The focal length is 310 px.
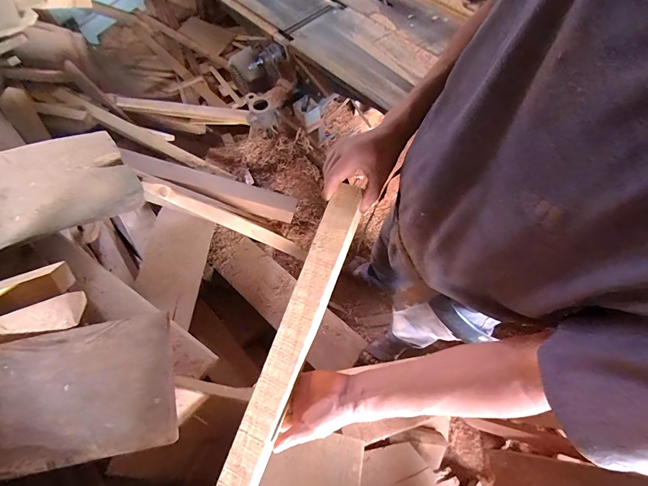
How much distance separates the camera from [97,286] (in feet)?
2.75

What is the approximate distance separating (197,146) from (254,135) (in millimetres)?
361

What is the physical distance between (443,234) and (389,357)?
97.4cm

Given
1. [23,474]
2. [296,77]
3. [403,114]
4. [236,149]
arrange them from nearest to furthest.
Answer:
[403,114] → [23,474] → [296,77] → [236,149]

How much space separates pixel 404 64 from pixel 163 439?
3.570ft

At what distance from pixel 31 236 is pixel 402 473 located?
1147mm

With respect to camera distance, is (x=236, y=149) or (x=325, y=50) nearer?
(x=325, y=50)

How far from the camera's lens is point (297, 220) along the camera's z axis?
1362 mm

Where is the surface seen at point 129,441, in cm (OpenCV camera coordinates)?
(-35.7, 36.6, 58.0)

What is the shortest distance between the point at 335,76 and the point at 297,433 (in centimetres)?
89.0

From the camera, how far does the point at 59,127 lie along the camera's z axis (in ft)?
4.18

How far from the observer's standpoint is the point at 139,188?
995 mm

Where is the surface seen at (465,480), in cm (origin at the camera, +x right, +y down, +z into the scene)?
(47.8, 80.6, 106.7)

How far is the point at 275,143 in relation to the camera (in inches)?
57.85

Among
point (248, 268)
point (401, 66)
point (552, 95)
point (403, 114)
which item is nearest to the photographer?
point (552, 95)

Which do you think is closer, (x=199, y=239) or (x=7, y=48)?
(x=199, y=239)

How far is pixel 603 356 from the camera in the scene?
0.23 meters

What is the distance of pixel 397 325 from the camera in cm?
83.6

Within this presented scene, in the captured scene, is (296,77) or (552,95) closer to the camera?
(552,95)

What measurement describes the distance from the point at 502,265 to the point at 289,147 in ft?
4.01

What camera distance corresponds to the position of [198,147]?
5.545 ft

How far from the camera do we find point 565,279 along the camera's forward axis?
0.24 m

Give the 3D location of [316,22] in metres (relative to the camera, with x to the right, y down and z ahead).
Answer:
(-0.023, -0.719, 1.025)
